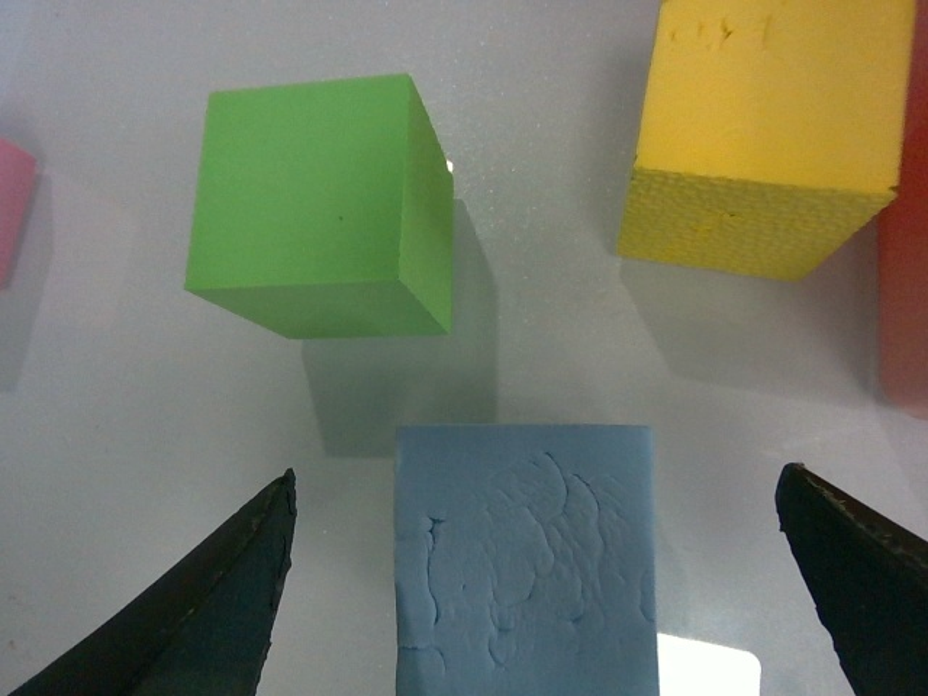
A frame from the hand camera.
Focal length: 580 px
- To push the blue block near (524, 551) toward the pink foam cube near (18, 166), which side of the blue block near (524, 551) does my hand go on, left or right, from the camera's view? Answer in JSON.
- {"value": "right"}
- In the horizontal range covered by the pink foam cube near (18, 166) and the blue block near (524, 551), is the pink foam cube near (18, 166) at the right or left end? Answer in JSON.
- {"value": "left"}
